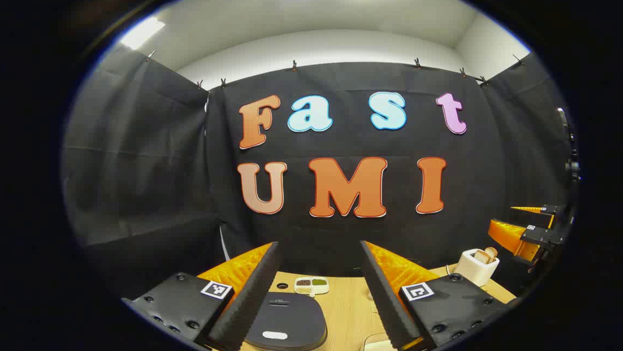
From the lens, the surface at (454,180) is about 24.6 in away.
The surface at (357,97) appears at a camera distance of 31.4 in.
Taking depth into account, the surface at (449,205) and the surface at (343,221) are 21.3 in apart.
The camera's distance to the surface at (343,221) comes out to 31.5 in.
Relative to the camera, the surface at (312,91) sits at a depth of 34.9 in.
